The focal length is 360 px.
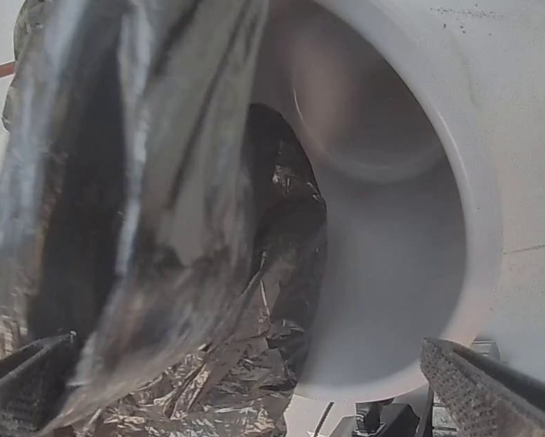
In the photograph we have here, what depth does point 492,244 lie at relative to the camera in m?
0.104

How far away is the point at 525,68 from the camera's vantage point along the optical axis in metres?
0.249

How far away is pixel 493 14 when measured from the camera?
241mm

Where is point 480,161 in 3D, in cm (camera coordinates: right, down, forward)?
(5.9, -1.5, 9.4)

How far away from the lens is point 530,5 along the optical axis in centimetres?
22.2

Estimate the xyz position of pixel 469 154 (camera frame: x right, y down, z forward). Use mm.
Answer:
(55, -17, 93)

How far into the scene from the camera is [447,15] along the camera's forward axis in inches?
10.24

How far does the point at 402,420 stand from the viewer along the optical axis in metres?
0.414

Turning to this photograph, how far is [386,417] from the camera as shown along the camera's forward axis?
16.28 inches

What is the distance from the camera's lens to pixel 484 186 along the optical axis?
0.096 metres

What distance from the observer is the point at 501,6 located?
0.234 m
